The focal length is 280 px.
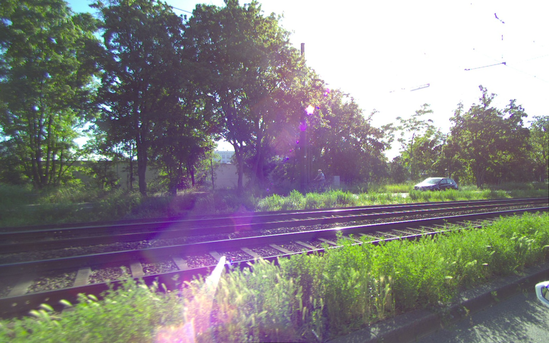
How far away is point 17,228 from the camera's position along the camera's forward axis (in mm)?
6594

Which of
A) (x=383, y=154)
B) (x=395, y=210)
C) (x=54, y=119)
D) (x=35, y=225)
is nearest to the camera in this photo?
(x=35, y=225)

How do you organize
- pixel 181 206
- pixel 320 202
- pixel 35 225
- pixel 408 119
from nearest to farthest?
1. pixel 35 225
2. pixel 181 206
3. pixel 320 202
4. pixel 408 119

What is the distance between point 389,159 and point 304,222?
101 ft

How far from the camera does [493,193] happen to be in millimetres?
19843

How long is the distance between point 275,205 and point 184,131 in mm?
9991

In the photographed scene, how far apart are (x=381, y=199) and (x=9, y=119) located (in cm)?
2427

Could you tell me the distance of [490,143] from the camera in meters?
30.9

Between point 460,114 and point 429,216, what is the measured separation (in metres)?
25.6

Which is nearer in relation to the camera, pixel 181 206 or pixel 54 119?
pixel 181 206

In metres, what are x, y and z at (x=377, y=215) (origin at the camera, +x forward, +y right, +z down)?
(9.46, 3.40, 1.36)

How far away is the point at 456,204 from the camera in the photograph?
509 inches

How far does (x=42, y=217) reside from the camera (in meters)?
7.43

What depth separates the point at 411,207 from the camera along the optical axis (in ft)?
37.0

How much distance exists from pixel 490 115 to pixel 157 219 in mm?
38508

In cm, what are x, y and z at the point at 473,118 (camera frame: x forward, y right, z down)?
(2866, 2002, -541)

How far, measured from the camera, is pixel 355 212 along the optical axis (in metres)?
9.68

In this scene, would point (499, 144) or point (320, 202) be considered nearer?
point (320, 202)

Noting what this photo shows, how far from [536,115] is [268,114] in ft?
204

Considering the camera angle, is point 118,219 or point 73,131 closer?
point 118,219

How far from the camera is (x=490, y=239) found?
13.5 feet

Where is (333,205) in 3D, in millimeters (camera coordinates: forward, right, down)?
(12198, 2477, 1307)

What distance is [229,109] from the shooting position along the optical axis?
681 inches
